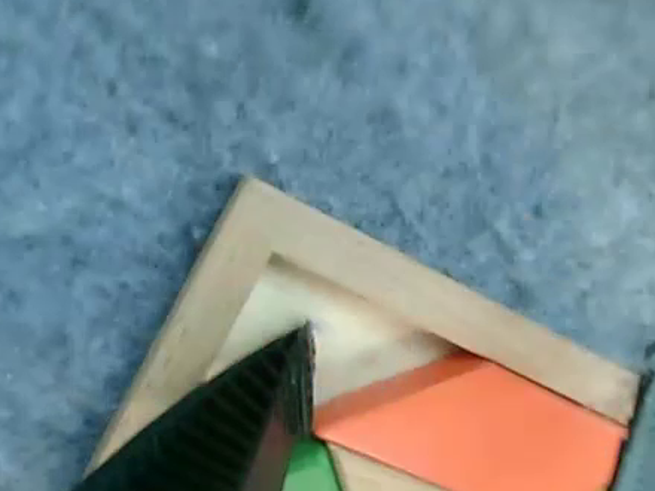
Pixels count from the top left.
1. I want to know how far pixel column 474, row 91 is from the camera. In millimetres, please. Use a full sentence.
The camera is separated from pixel column 474, row 91 by 119 millimetres.
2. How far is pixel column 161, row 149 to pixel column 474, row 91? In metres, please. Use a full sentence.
The distance of pixel column 161, row 149 from pixel column 474, row 91 is about 0.055 metres.
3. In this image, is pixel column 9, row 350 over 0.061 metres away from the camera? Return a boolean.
true
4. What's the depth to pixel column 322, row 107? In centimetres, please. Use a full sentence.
Looking through the camera, pixel column 322, row 107 is about 11.4 centimetres away.
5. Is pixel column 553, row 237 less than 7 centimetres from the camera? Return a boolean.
false
